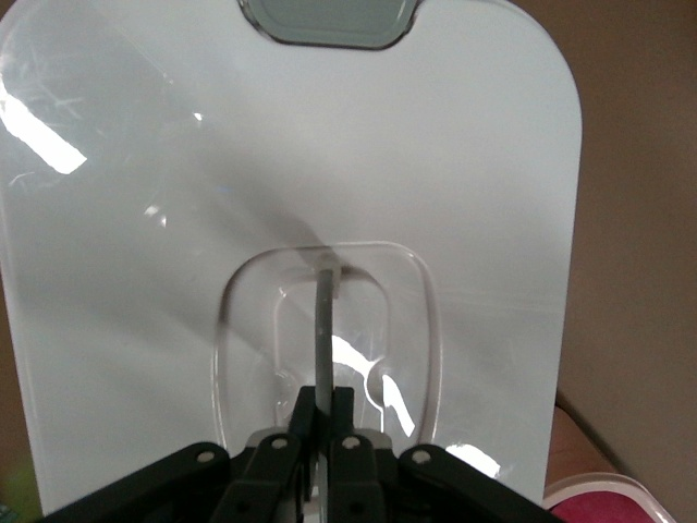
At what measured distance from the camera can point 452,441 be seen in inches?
8.66

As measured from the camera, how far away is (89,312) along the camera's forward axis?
0.174 m

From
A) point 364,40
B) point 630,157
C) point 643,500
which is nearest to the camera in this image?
point 364,40

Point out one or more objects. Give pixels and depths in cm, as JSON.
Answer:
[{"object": "thin handle", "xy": [325, 328], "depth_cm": 15.6}, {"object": "box", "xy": [610, 496], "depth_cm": 35.0}]

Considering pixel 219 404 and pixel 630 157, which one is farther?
pixel 630 157

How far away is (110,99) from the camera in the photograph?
0.153 metres

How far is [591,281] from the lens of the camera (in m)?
0.440

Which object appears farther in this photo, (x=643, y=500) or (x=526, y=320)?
(x=643, y=500)

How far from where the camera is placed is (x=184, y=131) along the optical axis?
16.5 cm

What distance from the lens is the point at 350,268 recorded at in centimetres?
19.8

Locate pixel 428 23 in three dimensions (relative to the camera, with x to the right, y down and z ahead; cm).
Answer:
(3.0, -9.4, 16.3)

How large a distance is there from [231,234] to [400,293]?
82mm

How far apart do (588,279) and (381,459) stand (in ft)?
1.324

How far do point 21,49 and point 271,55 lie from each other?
8.4 cm

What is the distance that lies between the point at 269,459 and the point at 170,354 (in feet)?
0.330

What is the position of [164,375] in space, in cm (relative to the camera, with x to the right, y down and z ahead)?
(-8.5, 5.0, 19.1)

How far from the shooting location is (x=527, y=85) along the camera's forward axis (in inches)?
6.92

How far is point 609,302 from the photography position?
0.449m
